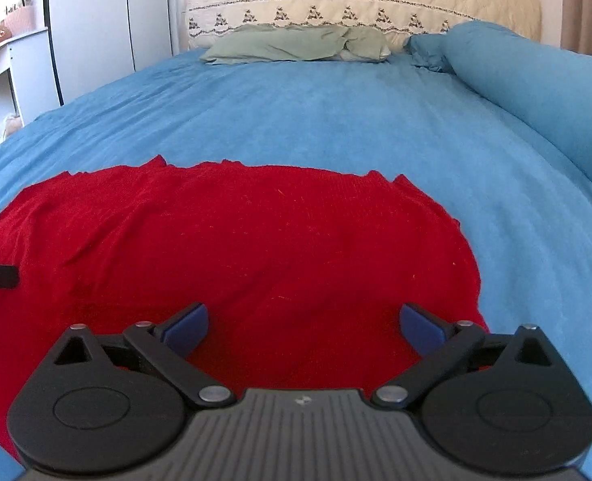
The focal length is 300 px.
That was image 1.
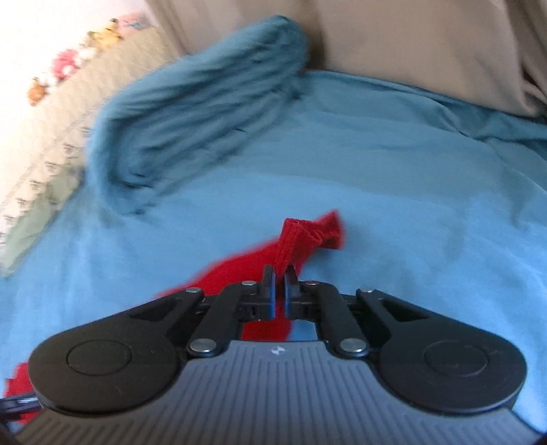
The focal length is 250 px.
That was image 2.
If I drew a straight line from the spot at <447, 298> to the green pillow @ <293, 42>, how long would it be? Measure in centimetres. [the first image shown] Roughly 101.1 centimetres.
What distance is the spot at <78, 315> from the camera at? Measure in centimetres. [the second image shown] Around 25.5 centimetres.
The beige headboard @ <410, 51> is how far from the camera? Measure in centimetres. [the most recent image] Maybe 30.7 centimetres.
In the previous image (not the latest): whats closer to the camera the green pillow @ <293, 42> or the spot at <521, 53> Going with the spot at <521, 53>.
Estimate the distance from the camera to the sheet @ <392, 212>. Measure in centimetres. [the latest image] It's about 18.5 centimetres away.
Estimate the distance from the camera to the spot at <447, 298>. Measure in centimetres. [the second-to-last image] Depth: 13.3 centimetres.
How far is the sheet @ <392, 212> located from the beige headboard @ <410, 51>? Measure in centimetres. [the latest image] Straight line: 31.7 centimetres.
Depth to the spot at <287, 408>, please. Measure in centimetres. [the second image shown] Estimated at 4.0 centimetres.
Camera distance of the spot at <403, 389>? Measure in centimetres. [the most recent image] I'd estimate 4.0 centimetres.
